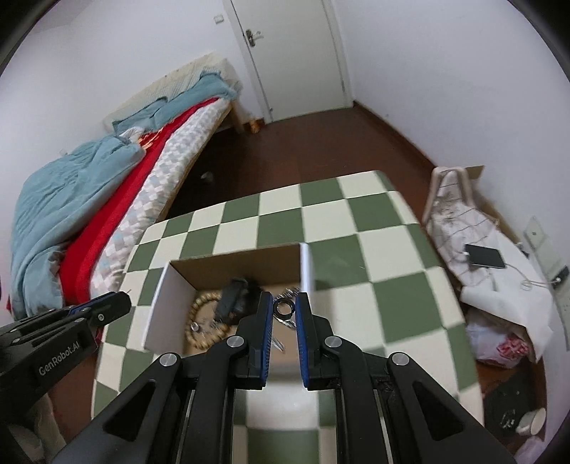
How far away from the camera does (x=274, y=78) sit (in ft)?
5.42

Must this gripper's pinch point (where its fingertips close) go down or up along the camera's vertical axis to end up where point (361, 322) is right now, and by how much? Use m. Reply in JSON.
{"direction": "down", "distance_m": 0.051}

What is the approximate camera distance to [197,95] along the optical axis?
55.92 inches

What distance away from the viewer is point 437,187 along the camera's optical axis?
0.54 m

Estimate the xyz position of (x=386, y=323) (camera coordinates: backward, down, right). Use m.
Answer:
(-0.211, 0.089, 0.113)

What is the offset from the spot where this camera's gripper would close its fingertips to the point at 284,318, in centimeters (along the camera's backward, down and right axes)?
(-11.5, 5.1, 0.0)

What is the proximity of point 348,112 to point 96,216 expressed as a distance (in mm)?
2153

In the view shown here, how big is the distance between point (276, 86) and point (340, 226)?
203.4 cm

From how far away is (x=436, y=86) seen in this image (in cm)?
61.7

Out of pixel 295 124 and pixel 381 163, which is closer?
pixel 381 163

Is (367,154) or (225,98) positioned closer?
(367,154)

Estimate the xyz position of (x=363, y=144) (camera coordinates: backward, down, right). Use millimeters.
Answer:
(-1320, -667, 546)

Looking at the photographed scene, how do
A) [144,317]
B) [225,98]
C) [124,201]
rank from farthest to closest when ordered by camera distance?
1. [225,98]
2. [124,201]
3. [144,317]

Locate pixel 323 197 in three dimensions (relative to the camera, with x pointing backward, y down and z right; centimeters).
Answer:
(-36.8, -7.7, 6.9)

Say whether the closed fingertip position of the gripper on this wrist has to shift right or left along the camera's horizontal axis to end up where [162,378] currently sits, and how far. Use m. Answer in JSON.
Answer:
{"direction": "left", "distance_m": 0.040}

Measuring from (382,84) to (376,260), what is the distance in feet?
5.02

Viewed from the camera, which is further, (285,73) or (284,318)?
(285,73)

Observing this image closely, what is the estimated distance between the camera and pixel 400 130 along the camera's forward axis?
3.870 feet

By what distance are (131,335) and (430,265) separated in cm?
46.0

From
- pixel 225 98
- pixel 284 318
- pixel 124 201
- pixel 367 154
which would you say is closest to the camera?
pixel 284 318

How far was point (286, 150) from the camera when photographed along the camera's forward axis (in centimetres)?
149.0

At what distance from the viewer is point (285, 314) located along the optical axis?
249 millimetres

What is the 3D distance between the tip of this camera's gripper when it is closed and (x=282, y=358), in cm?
12.3

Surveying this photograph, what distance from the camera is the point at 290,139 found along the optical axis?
5.305 feet

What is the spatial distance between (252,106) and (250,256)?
2132mm

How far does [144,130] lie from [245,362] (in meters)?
2.17

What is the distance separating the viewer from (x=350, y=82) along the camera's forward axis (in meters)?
1.68
